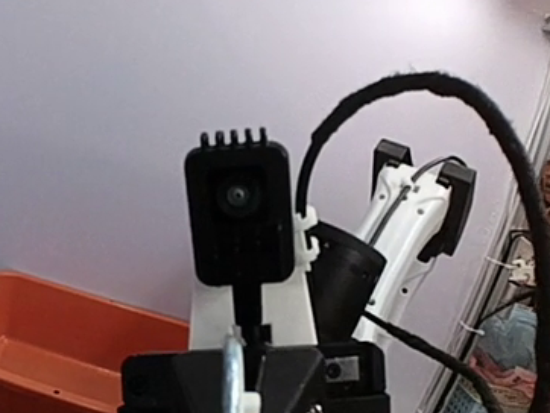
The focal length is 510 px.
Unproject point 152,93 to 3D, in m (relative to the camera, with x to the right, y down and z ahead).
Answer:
(-0.168, -0.159, 0.687)

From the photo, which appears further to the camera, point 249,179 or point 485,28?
point 485,28

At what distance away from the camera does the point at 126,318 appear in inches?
27.84

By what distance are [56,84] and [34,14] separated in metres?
0.11

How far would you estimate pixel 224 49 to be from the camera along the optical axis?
68.8cm

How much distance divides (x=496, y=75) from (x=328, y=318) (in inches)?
24.81

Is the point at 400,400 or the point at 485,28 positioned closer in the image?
the point at 485,28

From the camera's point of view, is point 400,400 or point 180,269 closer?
point 180,269

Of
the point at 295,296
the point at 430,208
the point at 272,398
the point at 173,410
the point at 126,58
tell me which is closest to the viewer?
the point at 272,398

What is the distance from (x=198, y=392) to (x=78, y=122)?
623 millimetres

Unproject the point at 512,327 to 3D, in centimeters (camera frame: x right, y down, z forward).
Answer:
(43.2, 20.8, 83.9)

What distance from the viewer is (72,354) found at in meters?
0.70

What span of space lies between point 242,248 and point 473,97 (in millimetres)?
92

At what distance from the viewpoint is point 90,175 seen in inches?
27.40

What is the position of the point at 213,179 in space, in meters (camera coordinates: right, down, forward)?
(-0.021, -0.009, 0.173)

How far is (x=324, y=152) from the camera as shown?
28.51 inches

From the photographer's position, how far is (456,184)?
16.50 inches

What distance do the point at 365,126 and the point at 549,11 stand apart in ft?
1.27

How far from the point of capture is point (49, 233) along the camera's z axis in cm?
70.2

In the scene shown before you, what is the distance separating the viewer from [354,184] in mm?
737

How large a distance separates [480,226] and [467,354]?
210mm

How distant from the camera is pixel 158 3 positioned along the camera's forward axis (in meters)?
0.67

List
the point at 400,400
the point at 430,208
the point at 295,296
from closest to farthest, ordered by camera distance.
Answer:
1. the point at 295,296
2. the point at 430,208
3. the point at 400,400
